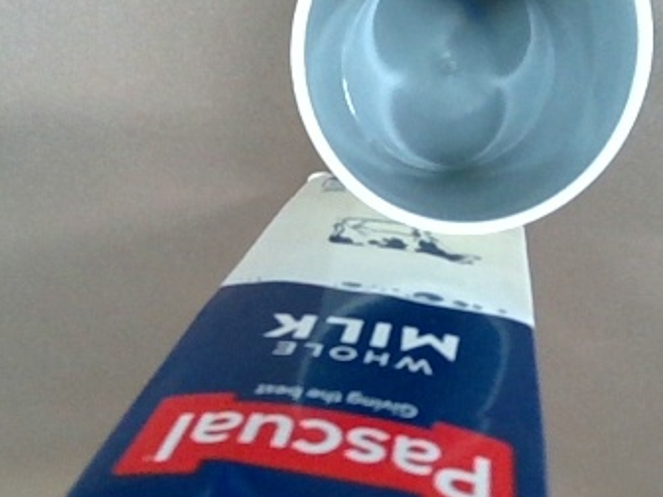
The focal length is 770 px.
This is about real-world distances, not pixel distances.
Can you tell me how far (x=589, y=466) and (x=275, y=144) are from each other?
0.563 ft

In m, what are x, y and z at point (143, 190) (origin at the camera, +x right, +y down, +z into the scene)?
(-0.069, -0.021, 0.286)

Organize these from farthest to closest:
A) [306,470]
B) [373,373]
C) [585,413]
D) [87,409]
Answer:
1. [87,409]
2. [585,413]
3. [373,373]
4. [306,470]

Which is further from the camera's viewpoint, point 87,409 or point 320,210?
point 87,409

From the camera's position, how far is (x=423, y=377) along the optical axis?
128mm

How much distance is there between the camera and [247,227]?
285mm

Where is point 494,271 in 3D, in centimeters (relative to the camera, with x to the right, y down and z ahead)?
(3.7, 0.5, 17.2)

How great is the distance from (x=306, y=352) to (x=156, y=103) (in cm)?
17.1

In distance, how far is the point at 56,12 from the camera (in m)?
0.276

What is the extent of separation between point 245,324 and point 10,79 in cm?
18.6

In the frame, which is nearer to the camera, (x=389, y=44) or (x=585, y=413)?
(x=389, y=44)

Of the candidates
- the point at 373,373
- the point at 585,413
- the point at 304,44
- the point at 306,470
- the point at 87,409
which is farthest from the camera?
the point at 87,409

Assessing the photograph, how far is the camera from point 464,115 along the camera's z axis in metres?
0.265

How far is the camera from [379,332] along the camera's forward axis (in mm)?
141

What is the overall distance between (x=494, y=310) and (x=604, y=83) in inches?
3.06

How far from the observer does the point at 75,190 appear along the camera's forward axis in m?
0.289

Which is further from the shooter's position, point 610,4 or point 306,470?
point 610,4

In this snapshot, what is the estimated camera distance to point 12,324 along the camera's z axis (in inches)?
11.92

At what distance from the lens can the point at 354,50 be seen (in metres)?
0.262

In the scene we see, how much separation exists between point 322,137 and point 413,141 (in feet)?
0.307

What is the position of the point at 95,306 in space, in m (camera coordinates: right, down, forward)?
(-0.090, 0.023, 0.298)

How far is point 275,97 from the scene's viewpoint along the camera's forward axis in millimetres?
274
